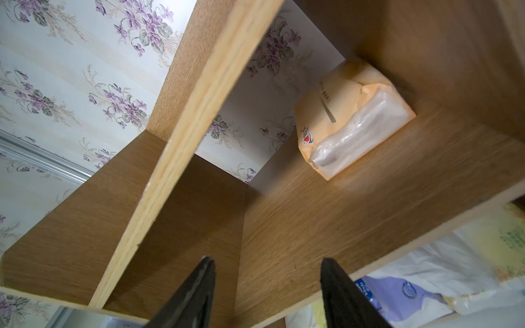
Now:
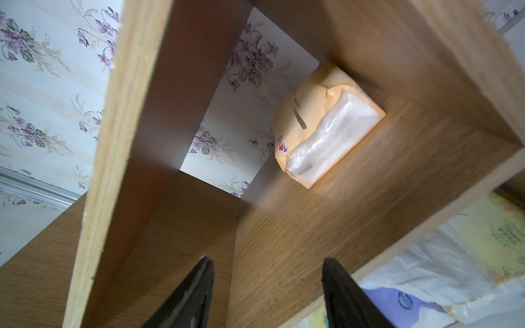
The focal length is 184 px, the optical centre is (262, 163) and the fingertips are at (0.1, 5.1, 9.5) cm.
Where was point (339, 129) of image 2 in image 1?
[370, 127]
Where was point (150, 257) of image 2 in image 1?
[166, 233]
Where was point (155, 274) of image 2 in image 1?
[171, 249]
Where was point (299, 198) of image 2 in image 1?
[317, 189]
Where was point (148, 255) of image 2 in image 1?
[165, 231]
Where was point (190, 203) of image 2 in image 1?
[202, 185]
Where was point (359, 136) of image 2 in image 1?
[386, 135]
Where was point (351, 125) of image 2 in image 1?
[381, 124]
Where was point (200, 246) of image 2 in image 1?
[211, 227]
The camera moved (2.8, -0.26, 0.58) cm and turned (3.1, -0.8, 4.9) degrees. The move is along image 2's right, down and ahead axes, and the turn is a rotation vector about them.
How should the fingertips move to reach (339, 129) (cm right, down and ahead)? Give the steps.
In image 1: (370, 127)
Lens distortion: small
Without the rotation = (370, 127) rotated by (-3.1, 0.8, -4.9) degrees = (369, 128)
Parallax in x = 369 - 339 = 30 px
Pixels from centre = 369 - 262 = 107 px
Depth = (focal length * move right - pixels from centre * move ahead) / parallax = (184 * 2.8 - 107 * 0.58) / 30 = (515.2 - 62.06) / 30 = 453.14 / 30 = 15.1 cm
Right of the camera ~ 6.3 cm
Down from the camera ~ -2.5 cm
Offset = (right, down, depth) - fingertips = (6.3, -2.5, 15.1) - (0.1, 5.1, 9.5) = (6.2, -7.6, 5.6) cm
If I closed now, would that point be between the fingertips? no
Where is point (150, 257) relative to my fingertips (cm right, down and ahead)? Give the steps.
In image 1: (166, 233)
Lens distortion: small
Without the rotation = (166, 233) rotated by (-3.1, 0.8, -4.9) degrees = (174, 252)
Parallax in x = 174 - 150 = 24 px
Pixels from centre = 174 - 262 = -88 px
Depth = (focal length * move right - pixels from centre * move ahead) / parallax = (184 * 2.8 - (-88) * 0.58) / 24 = (515.2 - (-51.04)) / 24 = 566.24 / 24 = 23.6 cm
Right of the camera ~ -14.5 cm
Down from the camera ~ 11.3 cm
Offset = (right, down, depth) - fingertips = (-14.5, 11.3, 23.6) - (0.1, 5.1, 9.5) = (-14.6, 6.2, 14.1) cm
If I closed now, would that point be between the fingertips? no
